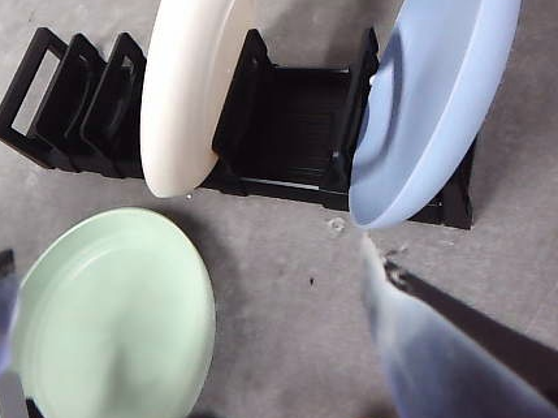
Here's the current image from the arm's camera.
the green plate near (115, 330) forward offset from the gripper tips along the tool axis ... 272 millimetres
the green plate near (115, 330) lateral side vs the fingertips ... left
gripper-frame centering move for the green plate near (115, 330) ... left by 62 millimetres / down by 230 millimetres
